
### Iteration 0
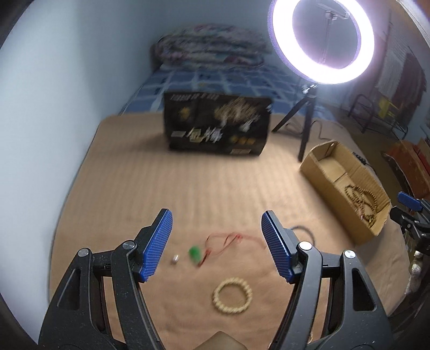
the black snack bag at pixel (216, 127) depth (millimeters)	355
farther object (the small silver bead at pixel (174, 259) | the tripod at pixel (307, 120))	tripod
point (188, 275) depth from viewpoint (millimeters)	218
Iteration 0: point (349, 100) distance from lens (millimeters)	1536
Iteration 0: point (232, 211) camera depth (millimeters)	300

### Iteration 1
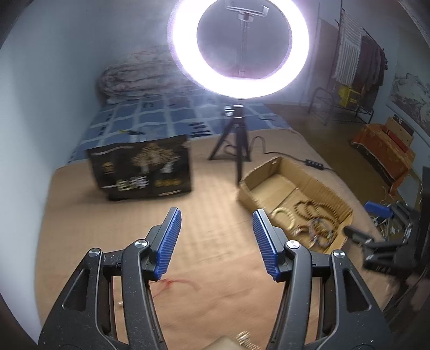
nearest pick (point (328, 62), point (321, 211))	point (321, 211)

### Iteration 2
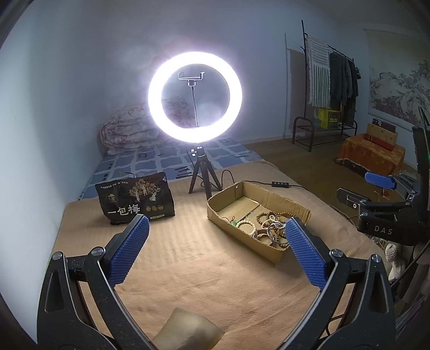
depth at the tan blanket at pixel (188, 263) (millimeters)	342
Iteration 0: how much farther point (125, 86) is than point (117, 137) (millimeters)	167
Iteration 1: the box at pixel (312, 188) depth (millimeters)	378

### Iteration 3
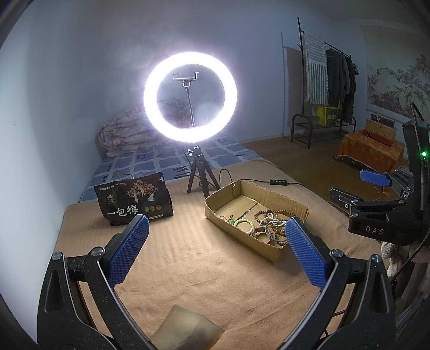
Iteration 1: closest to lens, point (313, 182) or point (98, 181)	point (98, 181)
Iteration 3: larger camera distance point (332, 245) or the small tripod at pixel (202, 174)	small tripod at pixel (202, 174)
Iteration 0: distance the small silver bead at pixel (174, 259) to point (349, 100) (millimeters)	2514
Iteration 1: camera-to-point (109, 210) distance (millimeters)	333
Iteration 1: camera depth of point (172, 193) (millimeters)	389
